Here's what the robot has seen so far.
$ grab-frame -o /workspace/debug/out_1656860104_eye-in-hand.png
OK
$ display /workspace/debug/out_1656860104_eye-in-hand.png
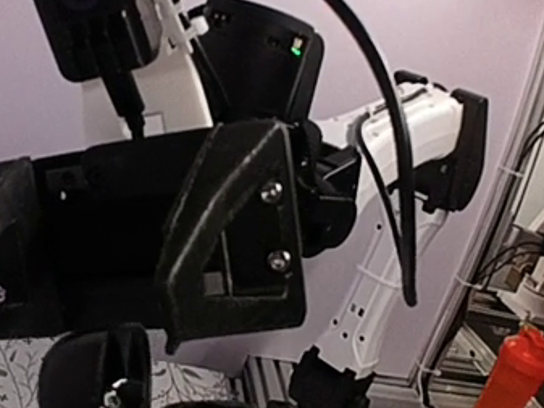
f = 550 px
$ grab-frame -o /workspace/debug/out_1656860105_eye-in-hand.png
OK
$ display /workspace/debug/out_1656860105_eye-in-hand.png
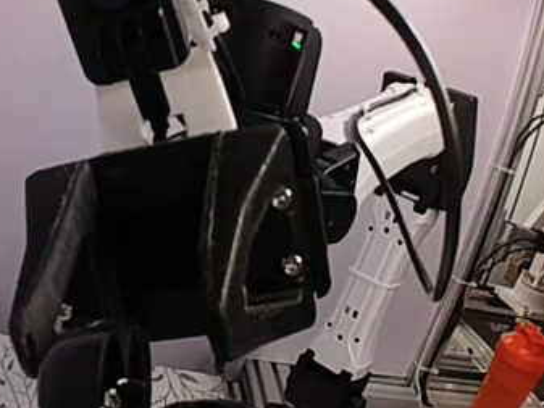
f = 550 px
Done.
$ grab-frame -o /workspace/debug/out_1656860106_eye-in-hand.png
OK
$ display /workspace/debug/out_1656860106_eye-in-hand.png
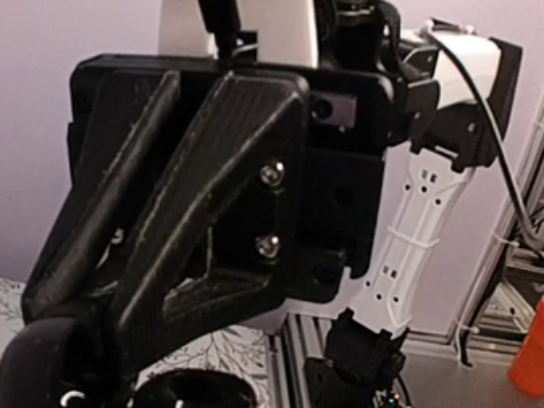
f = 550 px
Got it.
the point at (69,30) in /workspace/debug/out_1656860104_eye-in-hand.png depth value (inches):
7
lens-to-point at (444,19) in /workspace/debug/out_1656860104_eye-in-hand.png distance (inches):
28
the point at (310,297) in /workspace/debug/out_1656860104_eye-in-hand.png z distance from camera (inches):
32
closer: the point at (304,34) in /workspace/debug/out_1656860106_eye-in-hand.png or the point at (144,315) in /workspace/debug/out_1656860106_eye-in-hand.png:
point at (144,315) in /workspace/debug/out_1656860106_eye-in-hand.png
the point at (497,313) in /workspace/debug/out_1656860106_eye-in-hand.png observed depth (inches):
40
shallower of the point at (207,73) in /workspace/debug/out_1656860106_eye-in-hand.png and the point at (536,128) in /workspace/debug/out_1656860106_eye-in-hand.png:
point at (207,73) in /workspace/debug/out_1656860106_eye-in-hand.png
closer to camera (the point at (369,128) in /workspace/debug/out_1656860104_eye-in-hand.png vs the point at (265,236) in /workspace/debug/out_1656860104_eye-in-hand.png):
point at (265,236) in /workspace/debug/out_1656860104_eye-in-hand.png
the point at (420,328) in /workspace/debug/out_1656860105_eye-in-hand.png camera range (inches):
34
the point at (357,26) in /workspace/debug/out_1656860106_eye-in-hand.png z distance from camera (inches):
9
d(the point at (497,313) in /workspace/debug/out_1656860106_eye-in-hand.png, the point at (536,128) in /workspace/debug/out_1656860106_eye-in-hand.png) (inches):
17
